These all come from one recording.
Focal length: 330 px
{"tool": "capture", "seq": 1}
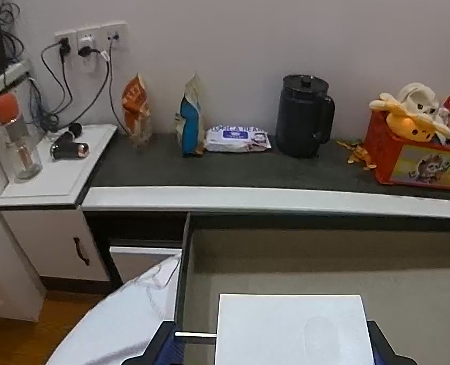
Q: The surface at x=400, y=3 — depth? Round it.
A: approximately 79 centimeters
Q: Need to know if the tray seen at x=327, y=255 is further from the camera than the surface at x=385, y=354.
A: yep
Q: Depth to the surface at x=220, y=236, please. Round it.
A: approximately 27 centimeters
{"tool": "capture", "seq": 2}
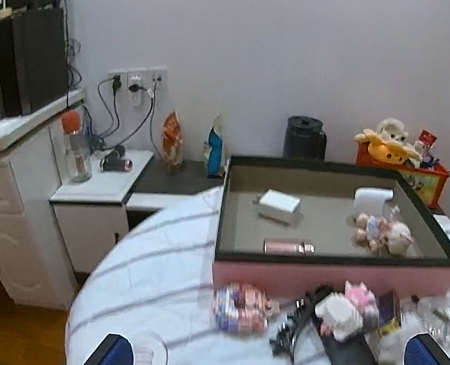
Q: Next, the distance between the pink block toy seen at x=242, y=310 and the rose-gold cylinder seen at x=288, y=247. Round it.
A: approximately 9 centimeters
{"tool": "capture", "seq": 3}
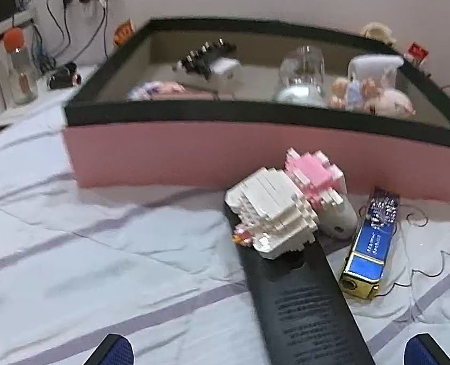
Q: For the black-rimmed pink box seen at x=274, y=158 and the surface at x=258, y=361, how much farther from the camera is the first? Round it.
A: approximately 7 centimeters
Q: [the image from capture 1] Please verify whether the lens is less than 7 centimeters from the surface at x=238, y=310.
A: nope
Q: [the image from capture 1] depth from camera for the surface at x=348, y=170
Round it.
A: approximately 94 centimeters
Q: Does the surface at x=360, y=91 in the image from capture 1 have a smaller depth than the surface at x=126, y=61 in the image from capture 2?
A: yep
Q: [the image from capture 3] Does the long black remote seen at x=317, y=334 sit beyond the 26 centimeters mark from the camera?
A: nope
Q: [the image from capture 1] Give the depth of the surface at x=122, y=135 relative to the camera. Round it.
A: approximately 110 centimeters
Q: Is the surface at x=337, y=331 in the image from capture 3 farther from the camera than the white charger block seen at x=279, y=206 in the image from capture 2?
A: nope
